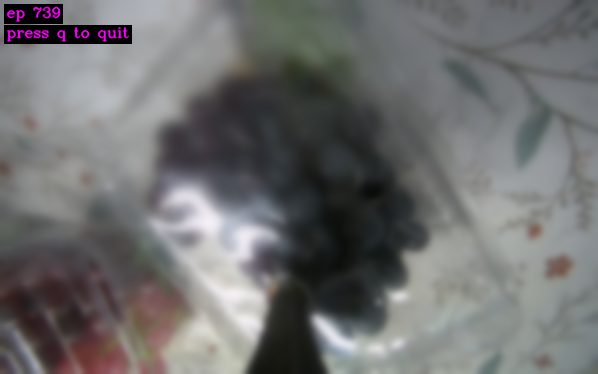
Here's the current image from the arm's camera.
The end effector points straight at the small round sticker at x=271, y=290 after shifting 0.3 inches left and 0.3 inches up.
